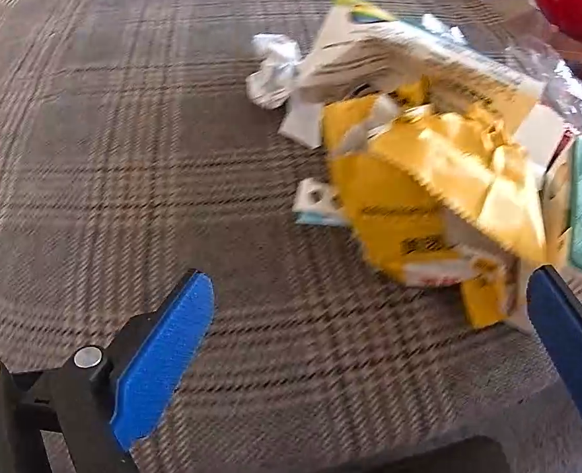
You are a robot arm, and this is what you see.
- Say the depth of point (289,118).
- approximately 0.255 m
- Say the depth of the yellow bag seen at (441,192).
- approximately 0.146 m
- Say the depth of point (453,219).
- approximately 0.158 m
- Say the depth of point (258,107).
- approximately 0.274 m
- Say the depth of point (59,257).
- approximately 0.206 m
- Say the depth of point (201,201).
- approximately 0.231 m
